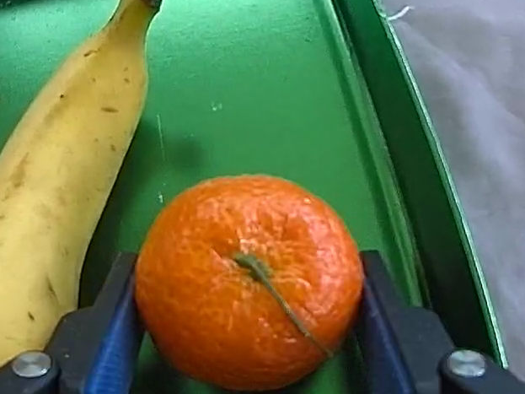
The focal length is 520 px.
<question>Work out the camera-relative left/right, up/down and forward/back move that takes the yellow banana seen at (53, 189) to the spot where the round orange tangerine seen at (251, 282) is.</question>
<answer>Right: 0.05 m / down: 0.01 m / back: 0.03 m</answer>
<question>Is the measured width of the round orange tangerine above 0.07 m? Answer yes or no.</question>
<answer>No</answer>
